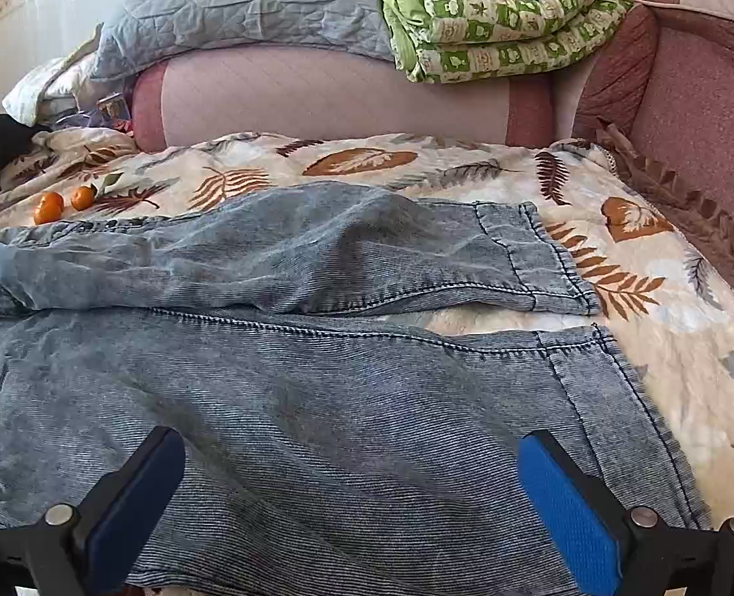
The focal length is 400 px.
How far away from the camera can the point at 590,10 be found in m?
0.48

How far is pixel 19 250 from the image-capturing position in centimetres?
23.5

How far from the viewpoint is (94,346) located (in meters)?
0.21

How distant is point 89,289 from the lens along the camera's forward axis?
245 millimetres

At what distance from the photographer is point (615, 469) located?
0.16 metres

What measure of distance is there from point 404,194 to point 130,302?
292mm

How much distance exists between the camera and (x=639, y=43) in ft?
1.62

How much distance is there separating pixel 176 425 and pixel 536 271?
27.7 centimetres

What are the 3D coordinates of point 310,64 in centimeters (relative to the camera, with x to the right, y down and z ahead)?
(-9.1, -39.8, 59.2)

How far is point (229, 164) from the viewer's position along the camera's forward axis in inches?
20.32

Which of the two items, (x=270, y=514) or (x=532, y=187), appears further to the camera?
(x=532, y=187)

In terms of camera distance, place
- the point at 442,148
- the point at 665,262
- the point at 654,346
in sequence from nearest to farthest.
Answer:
the point at 654,346, the point at 665,262, the point at 442,148

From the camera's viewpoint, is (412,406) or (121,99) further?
(121,99)

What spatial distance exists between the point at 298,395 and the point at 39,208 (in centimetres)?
45.9

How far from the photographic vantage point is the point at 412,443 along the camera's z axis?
182 mm

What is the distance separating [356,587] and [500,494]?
3.05 inches

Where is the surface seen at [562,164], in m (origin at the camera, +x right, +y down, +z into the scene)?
(0.317, -0.216, 0.565)

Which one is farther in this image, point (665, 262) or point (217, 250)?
point (665, 262)

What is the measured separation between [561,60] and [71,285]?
735mm

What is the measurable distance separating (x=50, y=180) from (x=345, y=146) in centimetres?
50.0

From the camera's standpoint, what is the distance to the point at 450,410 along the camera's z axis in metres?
0.20

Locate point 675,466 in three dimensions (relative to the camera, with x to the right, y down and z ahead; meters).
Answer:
(0.177, 0.093, 0.162)

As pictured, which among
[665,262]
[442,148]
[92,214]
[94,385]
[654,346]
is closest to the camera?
[94,385]
